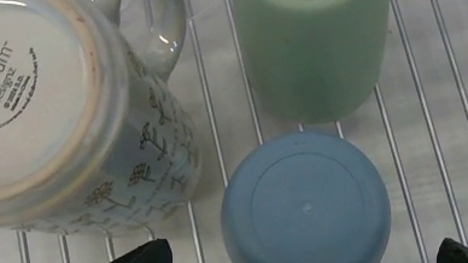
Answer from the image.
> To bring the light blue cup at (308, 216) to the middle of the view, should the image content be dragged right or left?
left
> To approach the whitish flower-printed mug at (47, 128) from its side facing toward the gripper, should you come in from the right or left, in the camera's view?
right
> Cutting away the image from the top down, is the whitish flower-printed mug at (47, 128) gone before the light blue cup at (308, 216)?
yes
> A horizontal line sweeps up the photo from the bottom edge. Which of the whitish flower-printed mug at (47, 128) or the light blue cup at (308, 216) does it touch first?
the light blue cup
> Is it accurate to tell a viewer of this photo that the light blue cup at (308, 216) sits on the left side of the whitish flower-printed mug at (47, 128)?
no
